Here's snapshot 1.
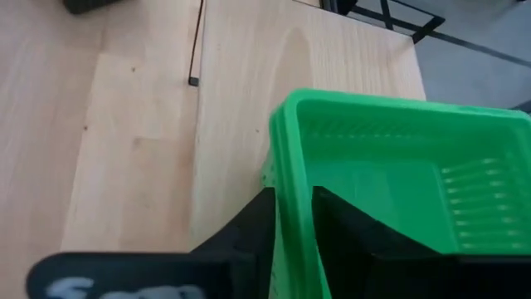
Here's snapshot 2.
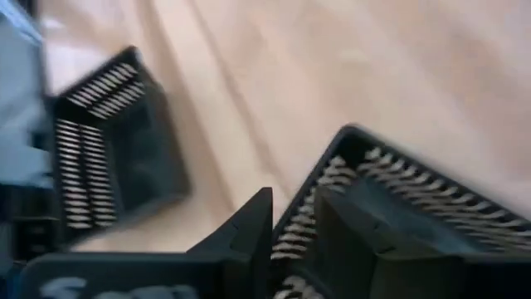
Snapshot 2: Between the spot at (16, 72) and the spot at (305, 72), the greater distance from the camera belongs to the spot at (16, 72).
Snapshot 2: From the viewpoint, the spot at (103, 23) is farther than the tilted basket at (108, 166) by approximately 8.2 cm.
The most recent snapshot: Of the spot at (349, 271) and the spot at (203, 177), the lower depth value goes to the spot at (349, 271).
